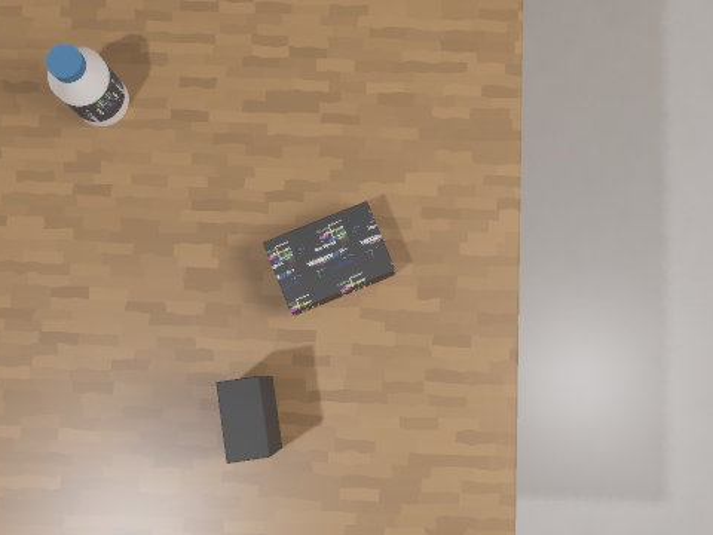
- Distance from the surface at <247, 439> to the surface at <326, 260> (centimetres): 17.3
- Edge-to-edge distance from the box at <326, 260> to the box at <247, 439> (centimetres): 5.8
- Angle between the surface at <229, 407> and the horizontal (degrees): 0
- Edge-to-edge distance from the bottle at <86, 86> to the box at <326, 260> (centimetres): 19.0
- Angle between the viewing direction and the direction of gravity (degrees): 7
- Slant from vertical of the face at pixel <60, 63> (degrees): 90
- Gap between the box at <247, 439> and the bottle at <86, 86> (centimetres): 27.2
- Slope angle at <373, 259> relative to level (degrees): 0
